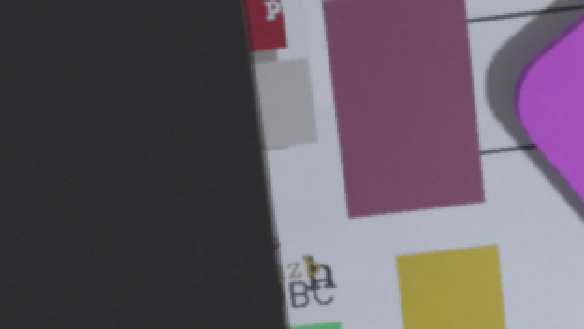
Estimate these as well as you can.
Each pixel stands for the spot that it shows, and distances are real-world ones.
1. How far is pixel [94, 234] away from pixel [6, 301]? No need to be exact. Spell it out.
thirteen centimetres
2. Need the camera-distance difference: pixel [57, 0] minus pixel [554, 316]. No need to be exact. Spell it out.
seventy-two centimetres
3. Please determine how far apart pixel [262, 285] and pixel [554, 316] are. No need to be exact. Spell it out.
seventy-nine centimetres
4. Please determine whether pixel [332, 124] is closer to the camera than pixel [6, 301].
yes
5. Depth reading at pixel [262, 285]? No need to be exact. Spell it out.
one hundred twenty-one centimetres
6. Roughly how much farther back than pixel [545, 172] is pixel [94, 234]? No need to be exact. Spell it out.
seventy-eight centimetres
